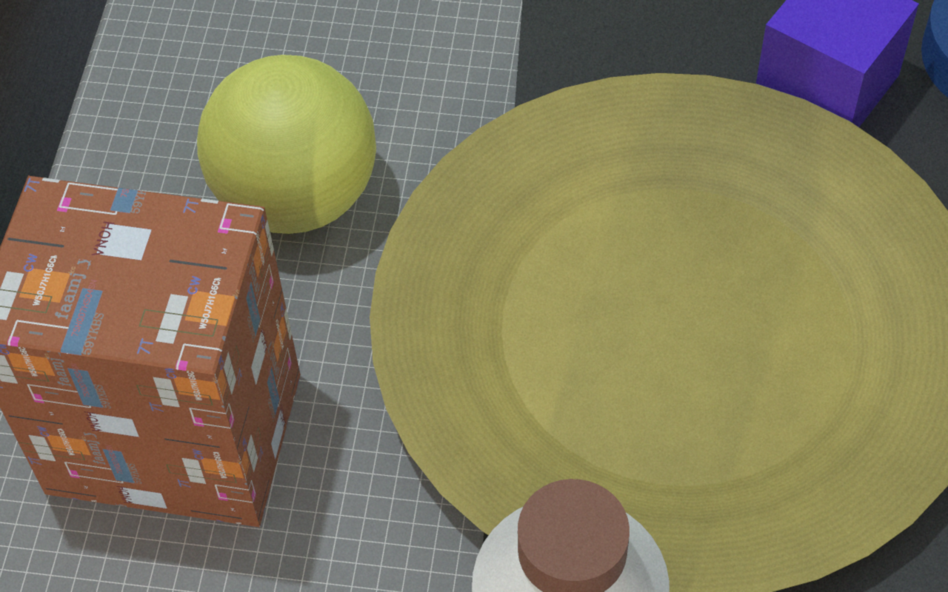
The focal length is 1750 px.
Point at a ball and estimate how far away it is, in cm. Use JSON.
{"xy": [287, 141], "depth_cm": 62.1}
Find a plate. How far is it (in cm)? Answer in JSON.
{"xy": [676, 324], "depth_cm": 63.9}
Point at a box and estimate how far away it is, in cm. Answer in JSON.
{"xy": [145, 348], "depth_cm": 52.1}
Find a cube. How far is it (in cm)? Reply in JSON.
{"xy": [837, 52], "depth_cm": 65.7}
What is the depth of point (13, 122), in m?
1.474
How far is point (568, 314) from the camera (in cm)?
64.2
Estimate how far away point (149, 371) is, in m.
0.522
